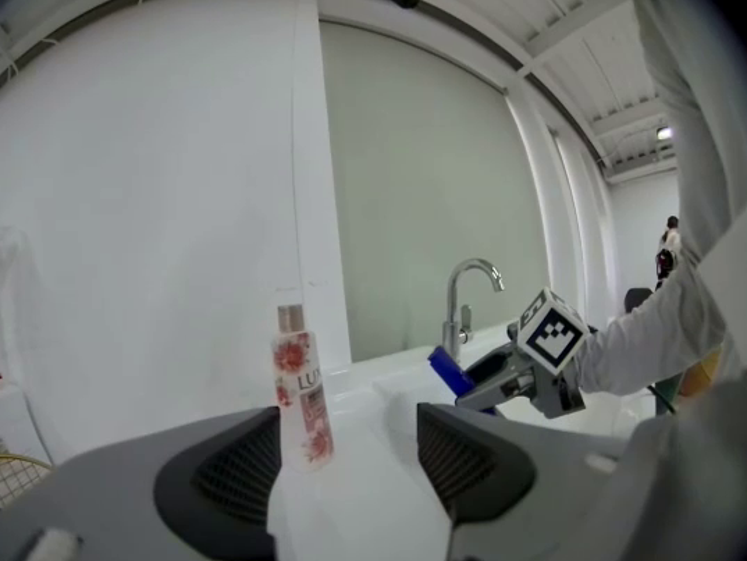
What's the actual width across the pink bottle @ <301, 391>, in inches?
2.2 in
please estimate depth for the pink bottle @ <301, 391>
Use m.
0.224 m
